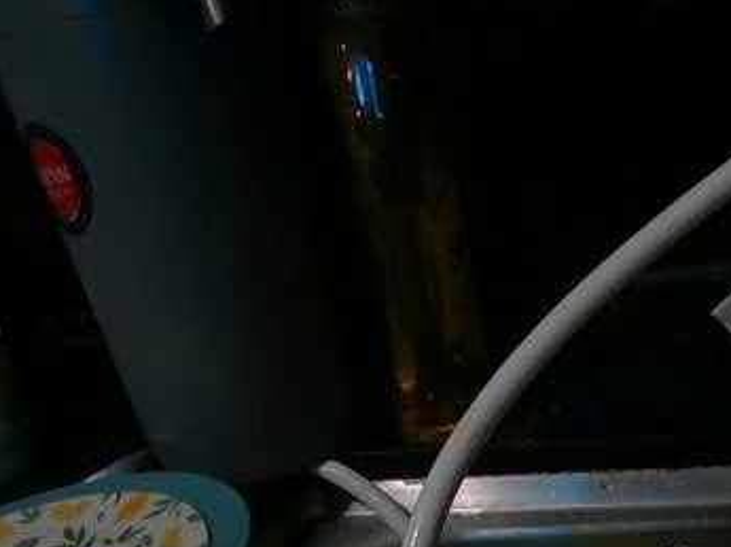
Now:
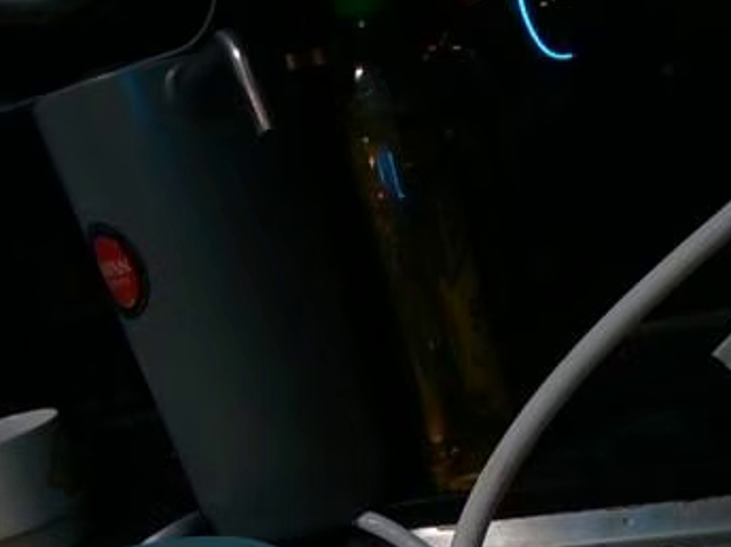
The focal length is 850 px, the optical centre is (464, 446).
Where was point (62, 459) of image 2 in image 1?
[2, 382]
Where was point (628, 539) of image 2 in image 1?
[606, 506]
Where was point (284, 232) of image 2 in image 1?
[248, 147]
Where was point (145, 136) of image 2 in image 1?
[90, 25]
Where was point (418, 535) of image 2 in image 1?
[382, 488]
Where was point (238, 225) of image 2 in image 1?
[195, 136]
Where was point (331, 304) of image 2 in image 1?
[298, 231]
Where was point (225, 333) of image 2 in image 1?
[178, 258]
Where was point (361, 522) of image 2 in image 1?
[322, 471]
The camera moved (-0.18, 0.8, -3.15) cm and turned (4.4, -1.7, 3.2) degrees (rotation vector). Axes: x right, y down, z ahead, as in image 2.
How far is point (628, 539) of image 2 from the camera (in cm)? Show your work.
Same point in image 1: (606, 506)
Lens distortion: small
Corrected for the turn = (606, 506) rotated by (-4.4, 1.7, -3.2) degrees = (638, 564)
Disparity in y = 564 - 539 = 25 px
Pixels from centre = 564 - 446 = 118 px
Depth = (focal length * move down - pixels from centre * move ahead) / disparity = (850 * 0.8 - 118 * (-3.15)) / 25 = (680 - (-371.7)) / 25 = 1051.7 / 25 = 42.1 cm
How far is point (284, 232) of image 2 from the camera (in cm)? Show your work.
Same point in image 1: (248, 147)
Lens distortion: small
Corrected for the turn = (248, 147) rotated by (-4.4, 1.7, -3.2) degrees = (265, 232)
Disparity in x = 265 - 284 = -19 px
Pixels from centre = 265 - 464 = -199 px
Depth = (focal length * move right - pixels from centre * move ahead) / disparity = (850 * (-0.18) - (-199) * (-3.15)) / (-19) = (-153 - 626.85) / (-19) = -779.85 / (-19) = 41.0 cm
